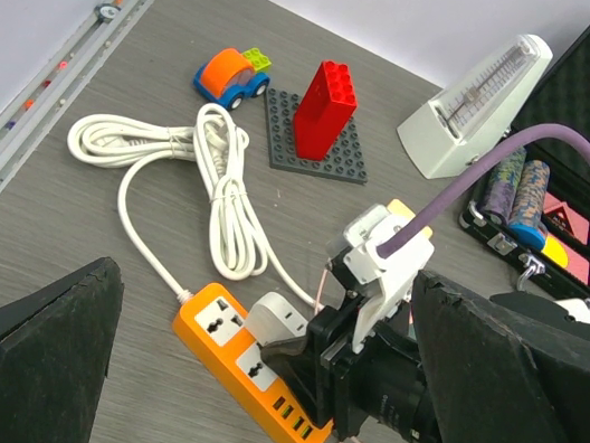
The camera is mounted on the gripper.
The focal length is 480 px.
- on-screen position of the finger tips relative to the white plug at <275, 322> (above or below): above
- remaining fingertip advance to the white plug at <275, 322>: 9.4 cm
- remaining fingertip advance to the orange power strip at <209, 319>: 11.4 cm
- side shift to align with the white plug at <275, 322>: right: 0.2 cm
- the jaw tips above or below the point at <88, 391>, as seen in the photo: above
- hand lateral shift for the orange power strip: left: 5.3 cm
